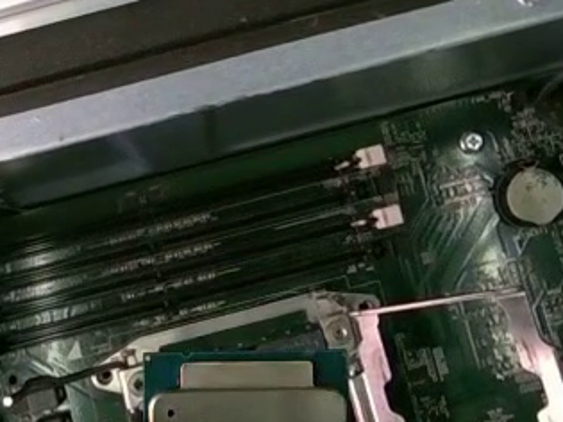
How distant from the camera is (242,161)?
0.826 feet

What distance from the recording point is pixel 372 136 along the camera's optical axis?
256 mm

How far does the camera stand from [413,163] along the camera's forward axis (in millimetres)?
259

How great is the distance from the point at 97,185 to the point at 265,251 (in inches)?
2.49

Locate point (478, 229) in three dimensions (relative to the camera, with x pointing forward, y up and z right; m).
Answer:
(0.260, -0.006, 0.068)

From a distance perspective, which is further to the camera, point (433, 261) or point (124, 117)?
point (433, 261)

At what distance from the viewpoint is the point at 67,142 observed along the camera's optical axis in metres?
0.103

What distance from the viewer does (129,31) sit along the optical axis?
4.06 inches

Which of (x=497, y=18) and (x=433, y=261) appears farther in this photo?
(x=433, y=261)

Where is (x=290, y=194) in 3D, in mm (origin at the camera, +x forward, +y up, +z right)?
(252, 6, 3)

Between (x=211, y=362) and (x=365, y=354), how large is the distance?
3.78 inches

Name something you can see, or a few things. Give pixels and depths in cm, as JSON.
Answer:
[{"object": "cpu cover", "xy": [474, 401], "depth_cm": 25.7}]

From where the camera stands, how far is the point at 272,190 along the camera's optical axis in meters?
0.252

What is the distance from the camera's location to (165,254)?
9.78 inches

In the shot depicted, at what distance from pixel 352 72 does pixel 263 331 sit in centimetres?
15.7

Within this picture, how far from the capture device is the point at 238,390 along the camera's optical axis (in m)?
0.156

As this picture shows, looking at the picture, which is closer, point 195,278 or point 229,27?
point 229,27

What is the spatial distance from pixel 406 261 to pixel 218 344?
2.81 inches
